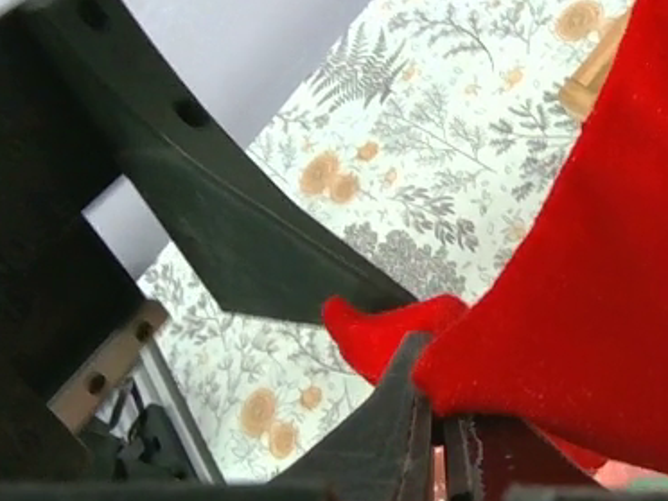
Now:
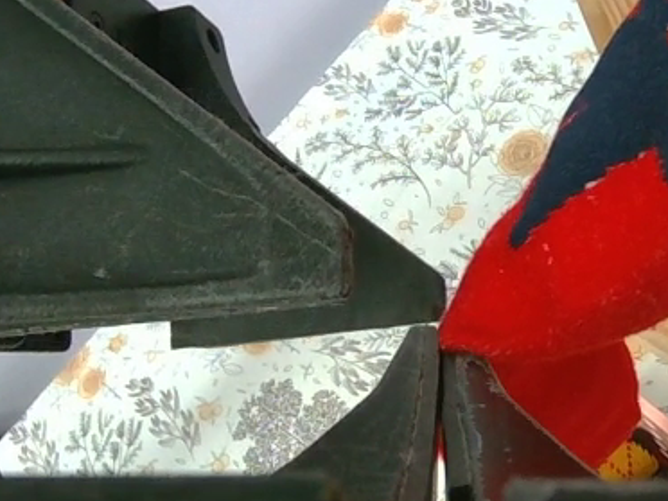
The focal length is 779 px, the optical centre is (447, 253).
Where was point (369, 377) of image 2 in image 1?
[433, 219]
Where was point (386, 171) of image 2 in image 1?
[457, 43]
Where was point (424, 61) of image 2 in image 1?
out of view
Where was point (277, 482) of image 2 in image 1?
on the gripper
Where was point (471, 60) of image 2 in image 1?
out of view
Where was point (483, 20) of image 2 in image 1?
out of view
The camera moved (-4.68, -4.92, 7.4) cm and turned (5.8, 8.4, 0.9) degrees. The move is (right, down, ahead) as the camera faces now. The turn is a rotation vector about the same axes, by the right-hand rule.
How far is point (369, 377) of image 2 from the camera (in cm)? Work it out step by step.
In image 1: (433, 219)
Lens distortion: small
Without the rotation = (433, 219) rotated by (-5.8, -8.4, -0.9) degrees = (318, 299)
Shift in y = 299 - 377 = -78 px
Pixels from centre = 299 - 253 = 46 px
Depth = (focal length · move down - pixels from centre · move ahead) / shift = (779 · (-4.92) - 46 · 7.4) / (-78) = (-3832.68 - 340.4) / (-78) = -4173.08 / (-78) = 53.5 cm
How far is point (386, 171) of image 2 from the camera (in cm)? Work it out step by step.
In image 1: (457, 43)
Lens distortion: small
Without the rotation = (457, 43) rotated by (-5.8, -8.4, -0.9) degrees = (340, 125)
Shift in x = 340 - 386 = -46 px
Pixels from centre = 340 - 447 = -107 px
Depth = (focal length · move right - pixels from centre · move ahead) / shift = (779 · (-4.68) - (-107) · 7.4) / (-46) = (-3645.72 - (-791.8)) / (-46) = -2853.92 / (-46) = 62.0 cm
